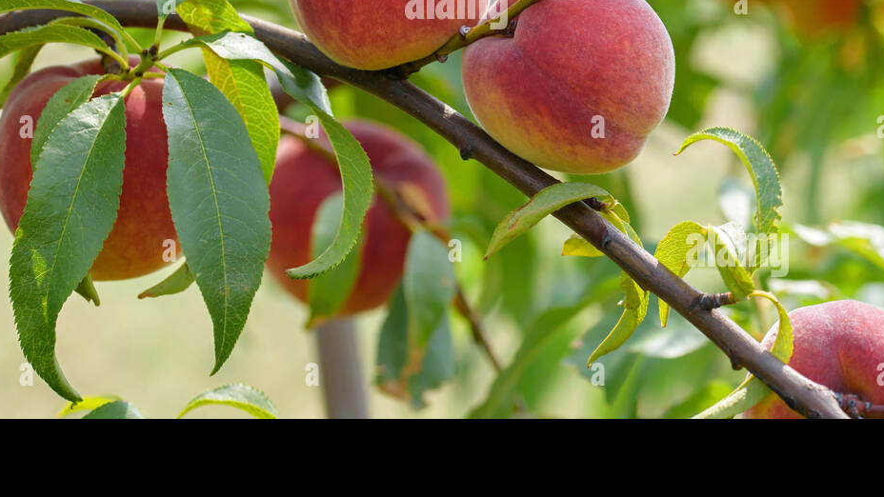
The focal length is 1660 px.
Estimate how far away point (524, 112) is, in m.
0.551
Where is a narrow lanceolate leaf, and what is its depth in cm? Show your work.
Location: (64, 227)
Edges: (31, 366), (101, 95)
Span in the image = sqrt((101 - 31)**2 + (366 - 95)**2) = 280 px
True span ~ 9.0 cm
Distance = focal length * true span / span in the image = 1660 * 9.0 / 280 = 53.4 cm
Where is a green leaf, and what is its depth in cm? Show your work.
Location: (215, 202)
Edges: (190, 73), (225, 360)
Span in the image = sqrt((225 - 190)**2 + (360 - 73)**2) = 289 px
True span ~ 9.3 cm
Distance = focal length * true span / span in the image = 1660 * 9.3 / 289 = 53.4 cm
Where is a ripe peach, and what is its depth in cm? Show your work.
Location: (138, 170)
Edges: (17, 87), (172, 245)
Span in the image = sqrt((172 - 17)**2 + (245 - 87)**2) = 221 px
True span ~ 8.0 cm
Distance = focal length * true span / span in the image = 1660 * 8.0 / 221 = 60.1 cm
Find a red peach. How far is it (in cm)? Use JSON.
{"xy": [865, 358], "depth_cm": 59.0}
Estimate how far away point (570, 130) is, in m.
0.552
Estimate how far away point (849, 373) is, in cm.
59.1
